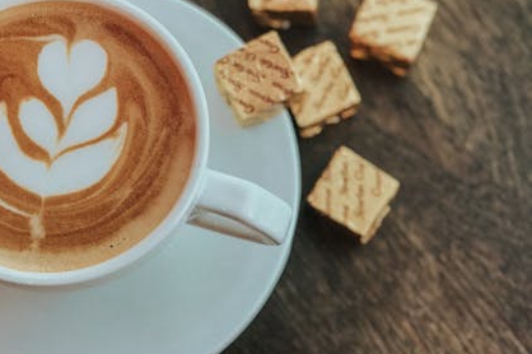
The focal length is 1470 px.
- Measure the straight-line distance from the cup handle at (241, 209) to the spot at (57, 265). (in centimetres) Digits only.
= 6.1
- What is the direct line distance between the spot at (476, 298) and the spot at (519, 315) in centimetres? Digits only.
= 1.6
- Can you tell how far the spot at (519, 315) is from the camera in centimetres? Digits only.
= 53.0
- Which is further off, the spot at (494, 162) or the spot at (57, 265)?
= spot at (494, 162)
- Estimate the distance between the camera and the cup handle. (in centimetres) Digits only.
= 46.4
- Estimate depth: the spot at (476, 298). (in centimetres) Digits only.
= 53.1
